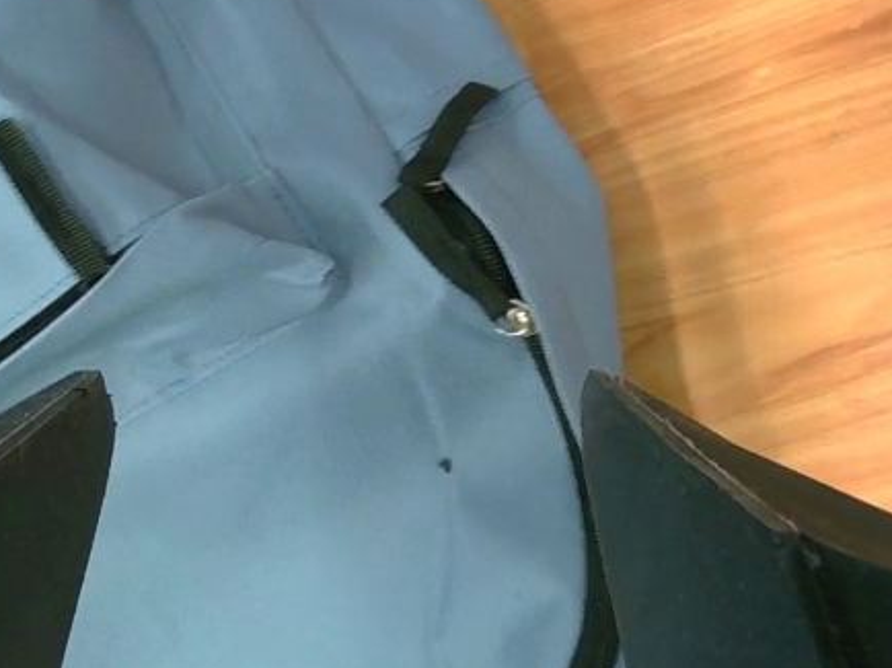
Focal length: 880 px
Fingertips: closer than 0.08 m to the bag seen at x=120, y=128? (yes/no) No
